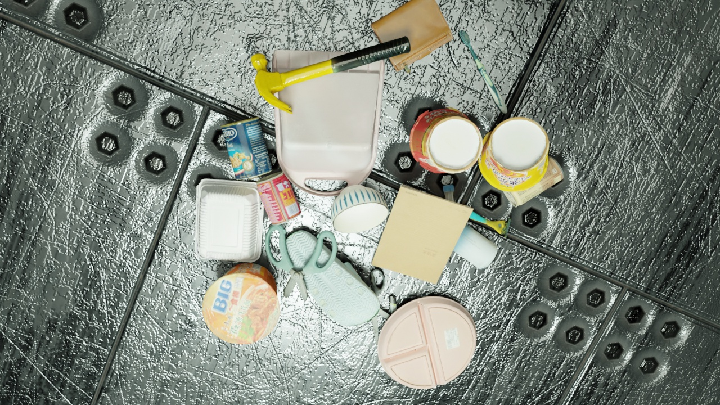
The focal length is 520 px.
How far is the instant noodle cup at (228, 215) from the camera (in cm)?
105.3
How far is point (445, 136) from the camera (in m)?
0.97
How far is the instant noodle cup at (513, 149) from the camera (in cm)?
100.8
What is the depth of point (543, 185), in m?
1.05
